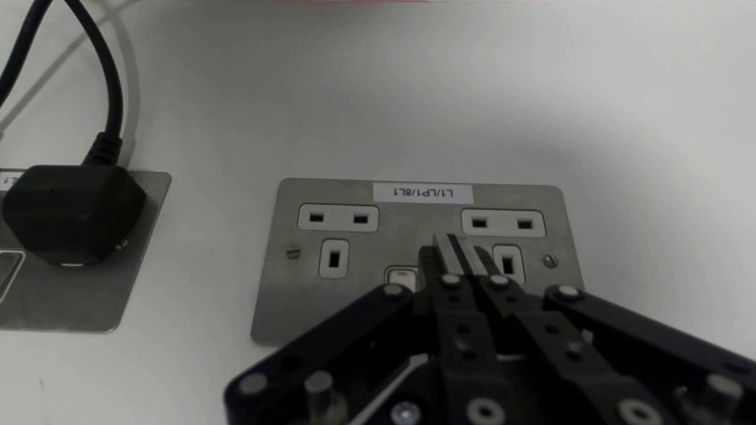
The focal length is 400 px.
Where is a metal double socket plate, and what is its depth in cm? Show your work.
Position in the image: (307, 294)
Opposite edges: (263, 266), (565, 209)
Apparent size = sqrt((565 - 263)**2 + (266 - 209)**2) = 307 px
Physical size ~ 15.1 cm
Depth = focal length * physical size / apparent size = 400 * 15.1 / 307 = 19.7 cm
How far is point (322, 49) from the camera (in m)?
0.268
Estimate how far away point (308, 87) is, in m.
0.250
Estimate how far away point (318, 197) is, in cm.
20.9
